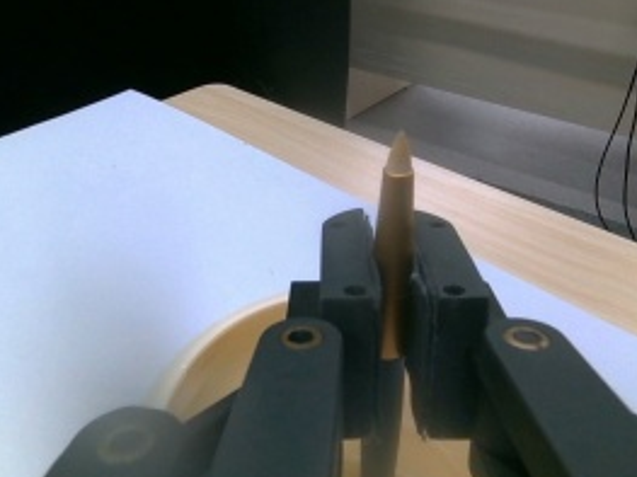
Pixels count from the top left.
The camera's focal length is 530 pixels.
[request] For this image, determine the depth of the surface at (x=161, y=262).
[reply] 32.2 centimeters
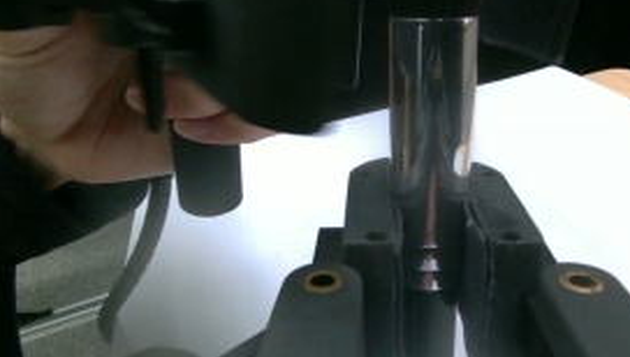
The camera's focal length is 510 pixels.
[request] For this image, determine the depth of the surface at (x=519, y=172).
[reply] 41.3 centimeters
